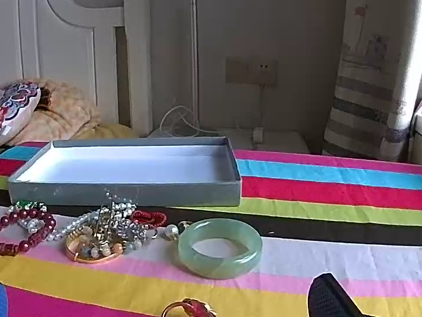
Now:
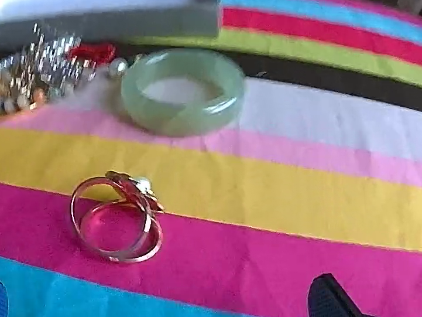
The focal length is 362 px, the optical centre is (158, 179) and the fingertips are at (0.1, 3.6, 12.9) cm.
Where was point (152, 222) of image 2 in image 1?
out of view
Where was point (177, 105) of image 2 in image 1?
[218, 259]
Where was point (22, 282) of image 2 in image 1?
out of view
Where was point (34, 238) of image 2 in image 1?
out of view
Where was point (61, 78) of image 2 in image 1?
[133, 236]
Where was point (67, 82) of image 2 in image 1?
[137, 240]
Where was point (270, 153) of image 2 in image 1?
[280, 287]
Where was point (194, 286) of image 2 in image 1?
out of view
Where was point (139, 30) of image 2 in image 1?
[178, 199]
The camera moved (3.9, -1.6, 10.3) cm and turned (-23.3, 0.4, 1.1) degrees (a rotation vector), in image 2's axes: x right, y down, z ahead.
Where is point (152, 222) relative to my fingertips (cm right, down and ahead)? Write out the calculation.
Same point in image 1: out of view, so can't triangulate
Estimated depth ≈ 15.9 cm
Right of the camera = (x - centre x) · depth / focal length = (152 - 158) · 15.9 / 362 = -0.3 cm
Down from the camera = (y - centre y) · depth / focal length = (222 - 179) · 15.9 / 362 = 1.9 cm
From the fingertips = (right, down, depth) - fingertips = (-0.3, 1.9, 15.9) - (0.1, 3.6, 12.9) = (-0.4, -1.7, 3.0) cm
Would closing now pinch that exact spot? no
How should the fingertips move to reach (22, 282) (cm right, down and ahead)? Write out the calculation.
Same point in image 1: out of view, so can't triangulate
Estimated depth ≈ 14.6 cm
Right of the camera ≈ -6.0 cm
Down from the camera ≈ 4.5 cm
From the fingertips = (right, down, depth) - fingertips = (-6.0, 4.5, 14.6) - (0.1, 3.6, 12.9) = (-6.1, 0.9, 1.7) cm
Would closing now pinch that exact spot? no
